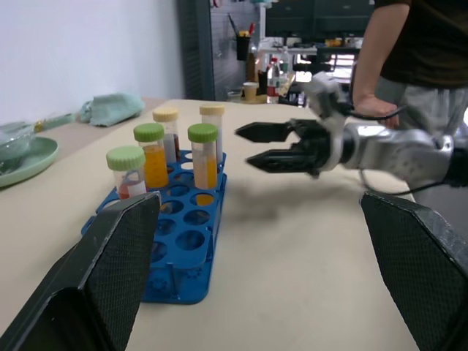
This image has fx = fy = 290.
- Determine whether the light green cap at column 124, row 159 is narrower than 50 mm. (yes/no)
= yes
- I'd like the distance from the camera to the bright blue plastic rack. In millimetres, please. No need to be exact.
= 277
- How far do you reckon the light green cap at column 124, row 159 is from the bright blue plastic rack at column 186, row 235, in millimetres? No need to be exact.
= 91
